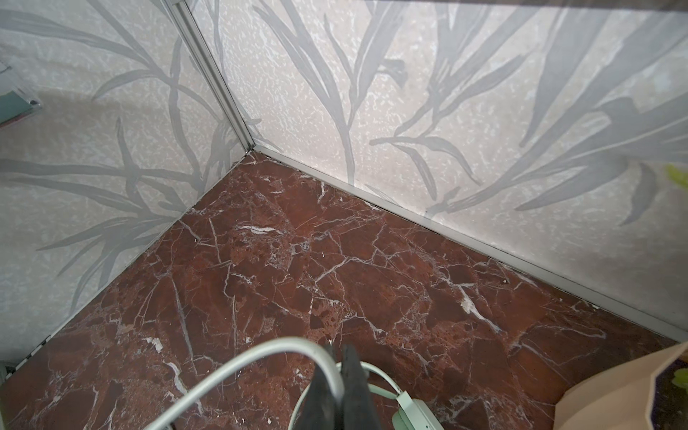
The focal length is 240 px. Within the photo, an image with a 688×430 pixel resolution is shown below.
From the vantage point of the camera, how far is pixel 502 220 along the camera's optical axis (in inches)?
17.03

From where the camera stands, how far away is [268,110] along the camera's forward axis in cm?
62.6

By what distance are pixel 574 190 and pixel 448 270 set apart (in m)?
0.211

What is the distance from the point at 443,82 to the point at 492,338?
372mm

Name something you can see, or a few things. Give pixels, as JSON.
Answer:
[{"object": "cable", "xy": [257, 352]}]

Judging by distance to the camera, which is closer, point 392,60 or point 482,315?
point 392,60

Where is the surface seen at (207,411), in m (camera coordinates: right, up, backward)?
(-0.206, -0.295, -0.391)

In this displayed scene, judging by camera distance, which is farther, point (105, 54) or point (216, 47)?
point (216, 47)

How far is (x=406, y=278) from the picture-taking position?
0.457 metres

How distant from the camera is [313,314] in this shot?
1.475 feet

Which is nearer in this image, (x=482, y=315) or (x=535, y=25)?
(x=535, y=25)

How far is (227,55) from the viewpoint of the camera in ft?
1.858

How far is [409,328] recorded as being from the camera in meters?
0.411

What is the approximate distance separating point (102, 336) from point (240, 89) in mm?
600

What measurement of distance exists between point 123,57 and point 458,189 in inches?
28.12

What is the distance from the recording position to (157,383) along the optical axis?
1.402 feet

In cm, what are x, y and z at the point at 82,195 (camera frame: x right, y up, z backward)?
(-55.0, 4.4, -52.7)

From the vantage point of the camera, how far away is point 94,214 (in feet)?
1.824
